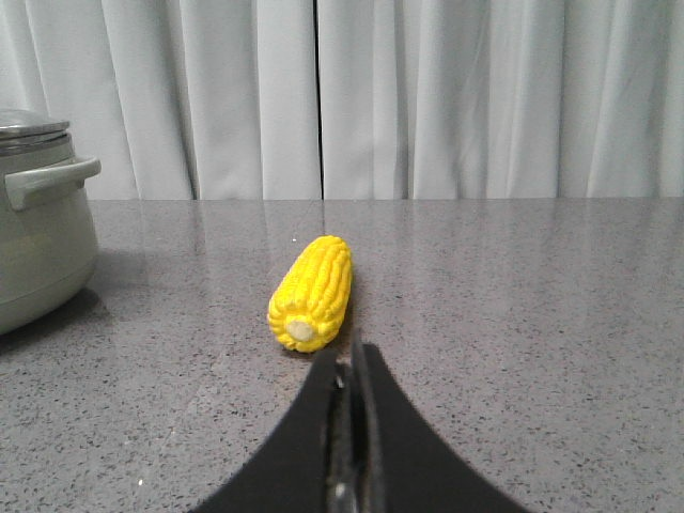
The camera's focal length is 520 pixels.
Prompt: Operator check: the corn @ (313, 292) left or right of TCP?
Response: Left

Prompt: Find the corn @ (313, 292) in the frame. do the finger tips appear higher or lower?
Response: Lower

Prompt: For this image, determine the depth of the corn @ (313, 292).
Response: 35 centimetres

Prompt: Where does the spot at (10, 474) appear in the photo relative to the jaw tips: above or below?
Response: Below

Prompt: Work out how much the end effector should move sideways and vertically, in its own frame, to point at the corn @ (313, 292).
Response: Left 2 centimetres, down 8 centimetres

